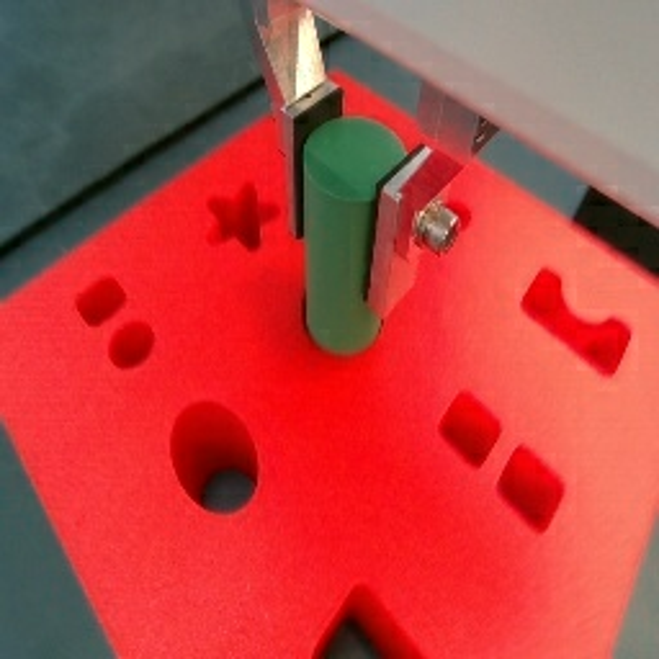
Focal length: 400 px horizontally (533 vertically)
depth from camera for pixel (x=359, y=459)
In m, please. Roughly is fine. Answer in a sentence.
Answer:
Pixel (x=359, y=459) lies at roughly 0.14 m from the camera.
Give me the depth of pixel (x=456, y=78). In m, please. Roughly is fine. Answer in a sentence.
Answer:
The camera is separated from pixel (x=456, y=78) by 0.07 m.
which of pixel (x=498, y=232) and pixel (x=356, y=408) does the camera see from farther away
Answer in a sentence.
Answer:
Looking at pixel (x=498, y=232) and pixel (x=356, y=408), the one further back is pixel (x=498, y=232).
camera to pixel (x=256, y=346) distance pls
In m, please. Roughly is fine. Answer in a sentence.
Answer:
The distance from the camera to pixel (x=256, y=346) comes out to 0.16 m.
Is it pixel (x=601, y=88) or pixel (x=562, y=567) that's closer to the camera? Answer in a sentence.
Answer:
Between pixel (x=601, y=88) and pixel (x=562, y=567), the one that comes first in depth is pixel (x=601, y=88).
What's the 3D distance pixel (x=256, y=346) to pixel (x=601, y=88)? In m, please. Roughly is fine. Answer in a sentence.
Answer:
Measured point to point, pixel (x=256, y=346) and pixel (x=601, y=88) are 0.13 m apart.
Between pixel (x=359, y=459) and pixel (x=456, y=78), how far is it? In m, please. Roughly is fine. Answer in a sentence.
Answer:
The distance separating pixel (x=456, y=78) and pixel (x=359, y=459) is roughly 0.10 m.
